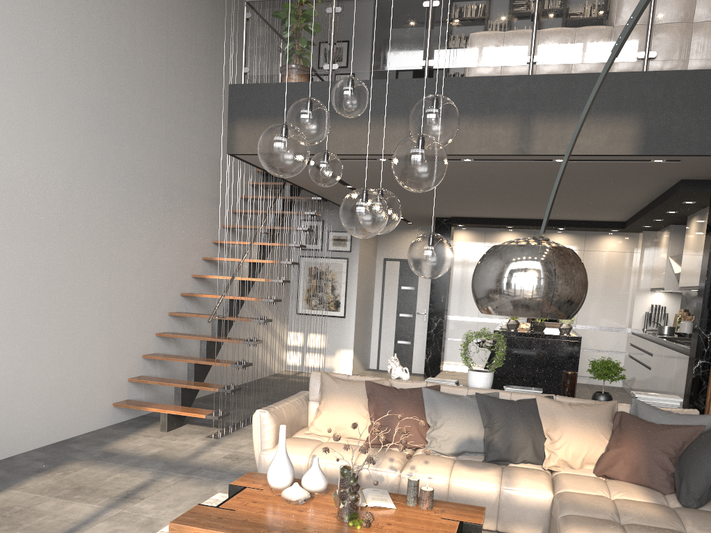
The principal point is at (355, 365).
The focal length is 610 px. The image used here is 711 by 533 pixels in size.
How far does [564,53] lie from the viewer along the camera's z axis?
4713 mm

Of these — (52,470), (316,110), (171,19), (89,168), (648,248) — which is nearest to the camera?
(316,110)

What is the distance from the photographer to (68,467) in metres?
4.76

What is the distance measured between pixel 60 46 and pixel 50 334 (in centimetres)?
239

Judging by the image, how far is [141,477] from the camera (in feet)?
15.2

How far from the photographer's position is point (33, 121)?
4.84 meters

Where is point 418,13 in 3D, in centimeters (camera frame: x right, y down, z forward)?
(51, -288, 498)

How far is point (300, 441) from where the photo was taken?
14.5 feet

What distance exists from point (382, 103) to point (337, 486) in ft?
10.7

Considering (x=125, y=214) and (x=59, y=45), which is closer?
(x=59, y=45)

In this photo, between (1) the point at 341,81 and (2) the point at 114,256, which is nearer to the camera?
(1) the point at 341,81

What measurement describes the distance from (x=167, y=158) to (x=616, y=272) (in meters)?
6.47

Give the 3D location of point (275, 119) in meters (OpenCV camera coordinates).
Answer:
(-0.70, -2.16, 5.32)

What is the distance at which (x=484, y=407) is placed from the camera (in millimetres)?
4415

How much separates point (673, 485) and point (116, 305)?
16.7 feet

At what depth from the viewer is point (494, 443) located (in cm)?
425

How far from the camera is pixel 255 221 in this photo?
8.83 meters

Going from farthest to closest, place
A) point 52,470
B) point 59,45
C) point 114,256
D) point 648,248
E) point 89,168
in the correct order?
point 648,248
point 114,256
point 89,168
point 59,45
point 52,470

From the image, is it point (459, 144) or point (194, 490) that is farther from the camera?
point (459, 144)

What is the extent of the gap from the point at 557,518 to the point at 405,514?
87 centimetres

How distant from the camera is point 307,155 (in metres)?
2.74

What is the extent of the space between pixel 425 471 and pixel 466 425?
55 centimetres

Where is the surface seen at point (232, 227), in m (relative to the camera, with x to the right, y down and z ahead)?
(-1.59, -1.79, 7.86)
